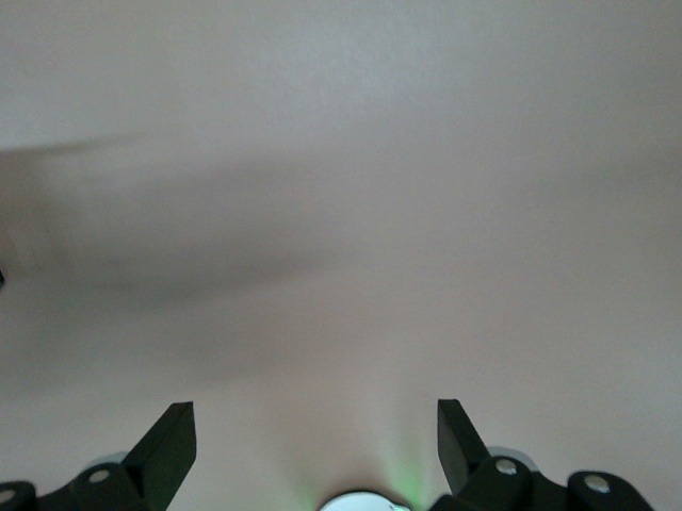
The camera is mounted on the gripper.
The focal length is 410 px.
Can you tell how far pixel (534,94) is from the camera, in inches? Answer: 19.6 in from the camera.
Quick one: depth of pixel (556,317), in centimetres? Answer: Around 60.6 cm.
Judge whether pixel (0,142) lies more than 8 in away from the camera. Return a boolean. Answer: True
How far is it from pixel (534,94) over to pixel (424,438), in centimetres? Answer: My estimate is 52.4 cm.
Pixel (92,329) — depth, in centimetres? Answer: 54.3 cm or so.
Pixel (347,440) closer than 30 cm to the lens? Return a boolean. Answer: False
